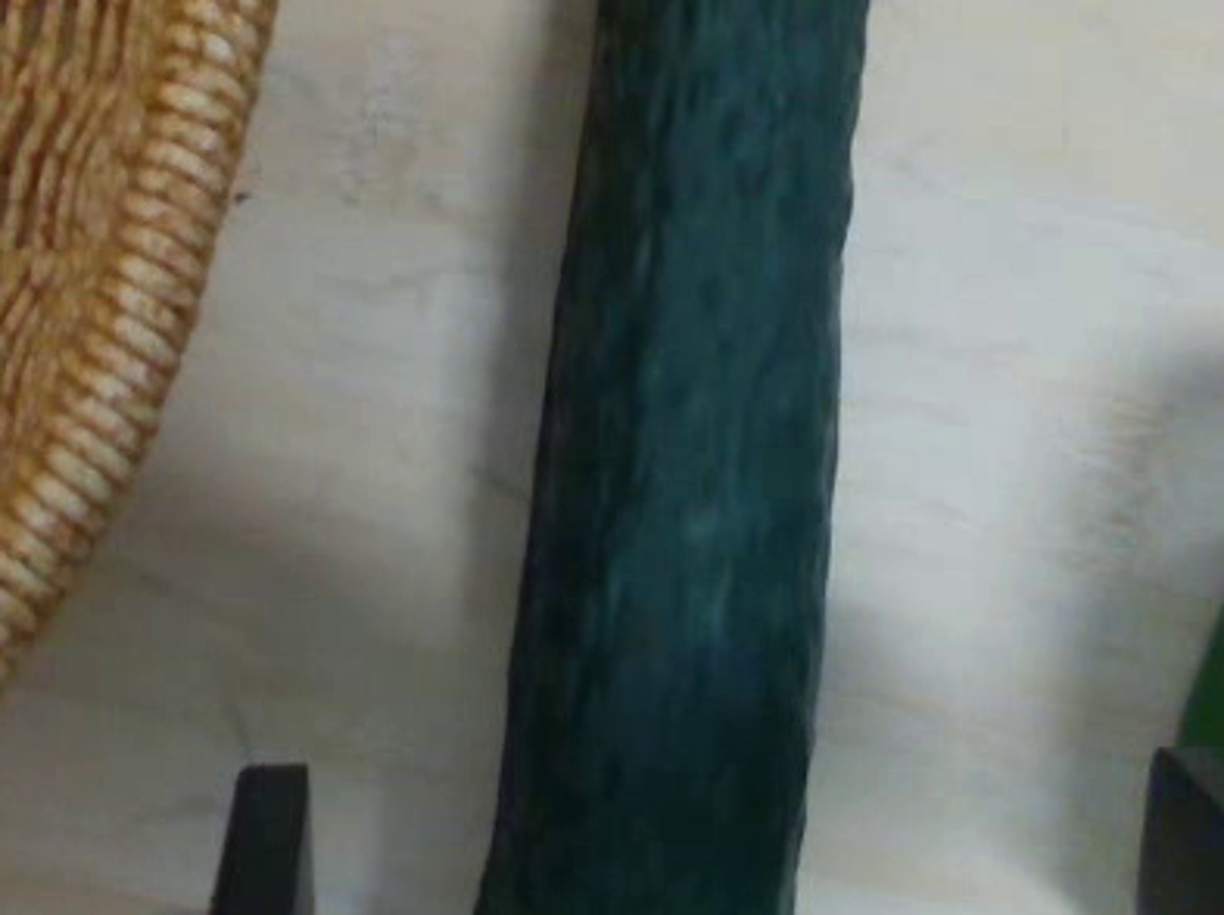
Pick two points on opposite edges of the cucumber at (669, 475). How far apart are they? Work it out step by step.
Physical size ≈ 3.6 cm
Opposite edges: (537, 461), (834, 494)
Size in the image = √((834 - 537)² + (494 - 461)²) = 299 px
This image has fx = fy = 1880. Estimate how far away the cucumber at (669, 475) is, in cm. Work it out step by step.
Depth = focal length × physical size / size in the image = 1880 × 3.6 / 299 = 22.6 cm
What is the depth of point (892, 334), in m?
0.258
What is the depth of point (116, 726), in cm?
25.0
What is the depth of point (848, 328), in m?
0.258
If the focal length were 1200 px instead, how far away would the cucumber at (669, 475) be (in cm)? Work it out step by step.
Depth = focal length × physical size / size in the image = 1200 × 3.6 / 299 = 14.4 cm
